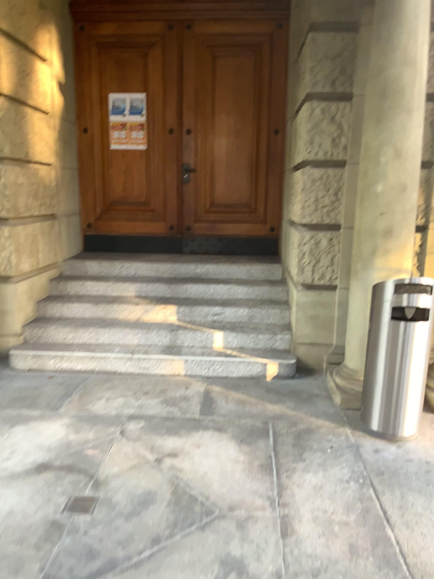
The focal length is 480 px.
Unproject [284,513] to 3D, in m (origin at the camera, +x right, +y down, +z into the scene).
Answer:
(0.33, 1.11, 2.30)

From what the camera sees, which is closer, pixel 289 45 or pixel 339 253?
pixel 339 253

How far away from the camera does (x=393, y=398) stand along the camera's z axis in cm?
299

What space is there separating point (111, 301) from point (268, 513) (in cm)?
287

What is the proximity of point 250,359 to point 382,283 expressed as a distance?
1467 mm

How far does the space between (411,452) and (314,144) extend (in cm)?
252

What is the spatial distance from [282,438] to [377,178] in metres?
1.88

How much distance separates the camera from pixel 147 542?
2.10m

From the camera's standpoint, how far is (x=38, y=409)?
131 inches

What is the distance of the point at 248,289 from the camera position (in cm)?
474

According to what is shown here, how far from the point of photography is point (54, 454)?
2770 mm

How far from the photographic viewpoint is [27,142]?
14.2 ft

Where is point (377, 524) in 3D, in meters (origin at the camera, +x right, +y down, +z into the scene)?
(0.76, 1.13, 2.24)

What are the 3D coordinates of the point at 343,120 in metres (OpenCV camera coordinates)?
(0.97, -1.24, 3.63)

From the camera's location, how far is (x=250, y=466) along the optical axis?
270cm

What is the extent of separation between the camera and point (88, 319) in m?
4.48

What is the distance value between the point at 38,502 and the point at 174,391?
4.70 feet

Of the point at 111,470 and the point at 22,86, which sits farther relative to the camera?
the point at 22,86

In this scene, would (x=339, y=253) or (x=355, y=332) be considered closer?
(x=355, y=332)

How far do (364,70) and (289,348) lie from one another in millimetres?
2288

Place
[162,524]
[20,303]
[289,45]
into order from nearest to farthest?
[162,524]
[20,303]
[289,45]

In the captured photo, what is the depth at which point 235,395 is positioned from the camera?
3590 millimetres

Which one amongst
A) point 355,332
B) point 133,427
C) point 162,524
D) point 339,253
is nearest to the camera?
point 162,524
